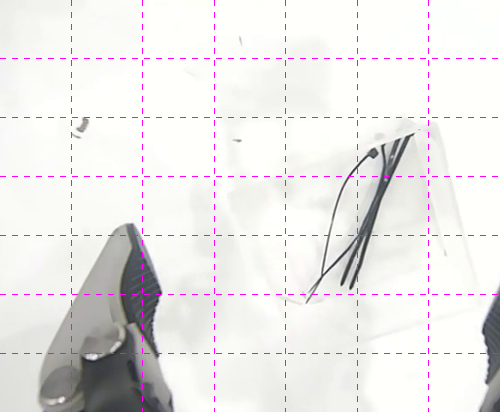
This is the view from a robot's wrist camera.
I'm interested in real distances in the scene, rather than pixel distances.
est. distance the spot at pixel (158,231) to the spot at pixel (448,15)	18.3 centimeters
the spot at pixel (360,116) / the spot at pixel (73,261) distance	17.5 centimeters
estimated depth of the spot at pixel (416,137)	18.2 centimeters
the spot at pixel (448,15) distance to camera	16.2 centimeters
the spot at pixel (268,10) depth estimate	17.8 centimeters
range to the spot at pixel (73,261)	23.8 centimeters
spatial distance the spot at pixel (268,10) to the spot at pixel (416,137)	9.3 centimeters
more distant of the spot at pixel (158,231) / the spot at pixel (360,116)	the spot at pixel (158,231)
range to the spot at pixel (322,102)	18.5 centimeters
